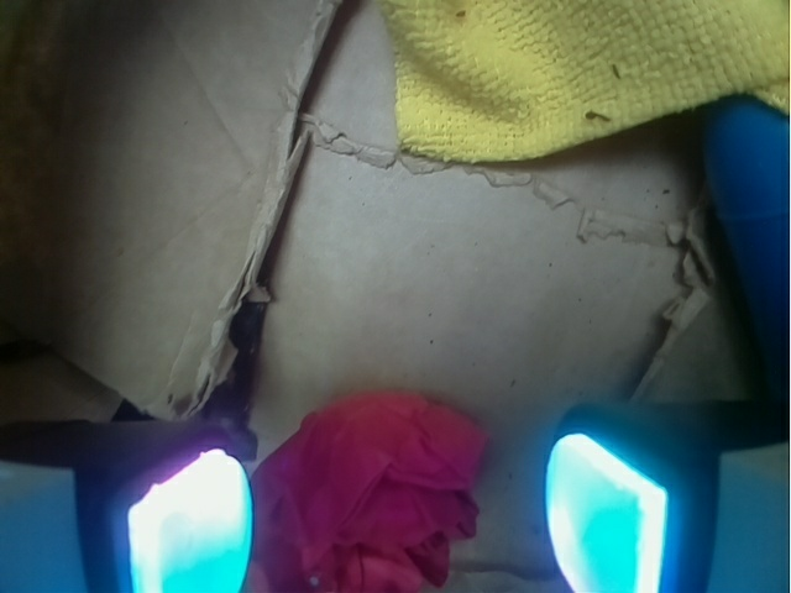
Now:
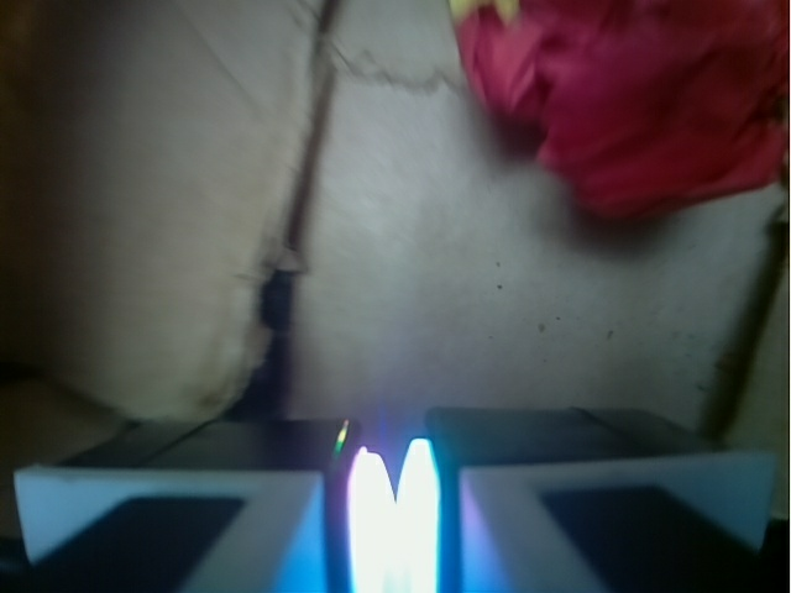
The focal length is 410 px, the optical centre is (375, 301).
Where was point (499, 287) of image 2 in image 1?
[427, 333]
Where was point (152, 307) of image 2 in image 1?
[150, 314]
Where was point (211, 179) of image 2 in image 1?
[206, 217]
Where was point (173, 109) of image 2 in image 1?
[179, 152]
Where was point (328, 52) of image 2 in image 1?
[308, 129]
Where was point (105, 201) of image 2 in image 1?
[117, 222]
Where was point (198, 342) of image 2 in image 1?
[185, 348]
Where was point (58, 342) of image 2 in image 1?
[69, 333]
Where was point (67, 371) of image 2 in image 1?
[75, 358]
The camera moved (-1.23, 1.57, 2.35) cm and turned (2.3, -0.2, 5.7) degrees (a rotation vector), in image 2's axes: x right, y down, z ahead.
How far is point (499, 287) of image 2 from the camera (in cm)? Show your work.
Match in image 1: (427, 333)
Lens distortion: small
With the camera's turn undone = (427, 333) rotated by (-2.3, 0.2, -5.7) degrees = (432, 344)
Disparity in x = 432 - 499 = -67 px
Pixels from centre = 432 - 375 = 57 px
Depth = (focal length × move right - pixels from centre × move ahead) / disparity = (410 × (-1.23) - 57 × 2.35) / (-67) = (-504.3 - 133.95) / (-67) = -638.25 / (-67) = 9.5 cm
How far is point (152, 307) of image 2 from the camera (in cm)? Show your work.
Match in image 1: (150, 314)
Lens distortion: small
With the camera's turn undone = (150, 314) rotated by (-2.3, 0.2, -5.7) degrees = (154, 353)
Disparity in y = 353 - 307 = 46 px
Pixels from centre = 353 - 301 = 52 px
Depth = (focal length × move down - pixels from centre × move ahead) / disparity = (410 × 1.57 - 52 × 2.35) / 46 = (643.7 - 122.2) / 46 = 521.5 / 46 = 11.3 cm
